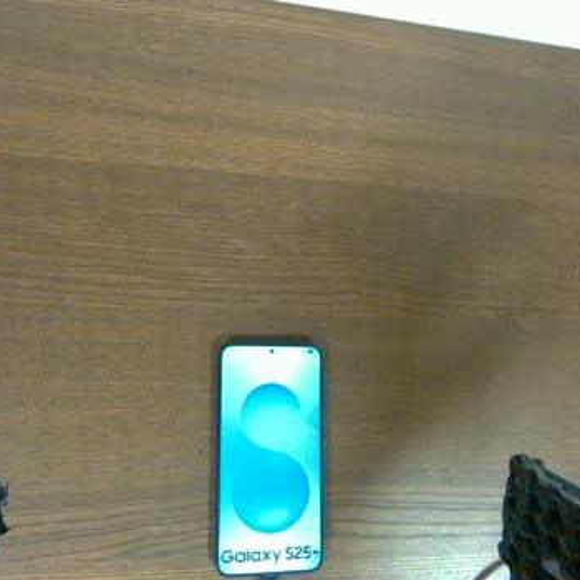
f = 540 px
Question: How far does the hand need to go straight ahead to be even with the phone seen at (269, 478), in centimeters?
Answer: 21.1 cm.

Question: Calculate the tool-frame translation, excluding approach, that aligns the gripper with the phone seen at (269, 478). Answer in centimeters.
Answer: Right by 0.6 cm and down by 20.5 cm.

